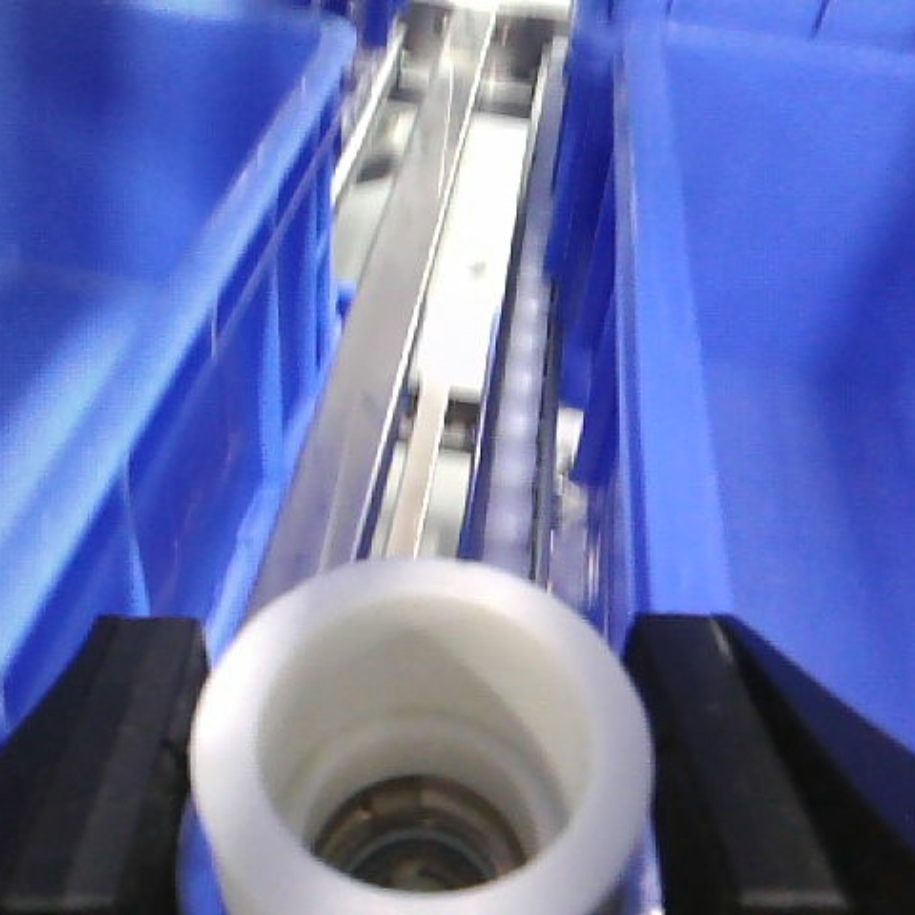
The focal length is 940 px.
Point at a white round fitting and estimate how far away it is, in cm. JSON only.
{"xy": [437, 685], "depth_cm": 10.8}
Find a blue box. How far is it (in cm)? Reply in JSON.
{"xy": [73, 319], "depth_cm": 50.5}
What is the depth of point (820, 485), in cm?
44.9
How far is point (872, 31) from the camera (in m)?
0.429
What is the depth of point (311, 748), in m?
0.103
